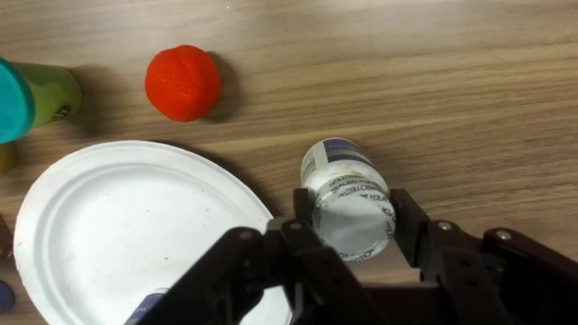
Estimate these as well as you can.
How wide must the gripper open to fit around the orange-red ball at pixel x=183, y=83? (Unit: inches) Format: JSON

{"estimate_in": 1.7}

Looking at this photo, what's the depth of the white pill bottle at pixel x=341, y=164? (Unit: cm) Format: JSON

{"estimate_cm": 17.1}

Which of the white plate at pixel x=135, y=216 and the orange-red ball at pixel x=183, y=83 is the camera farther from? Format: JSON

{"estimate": "white plate"}

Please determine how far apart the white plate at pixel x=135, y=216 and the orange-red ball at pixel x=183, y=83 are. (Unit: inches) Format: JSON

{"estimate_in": 5.2}

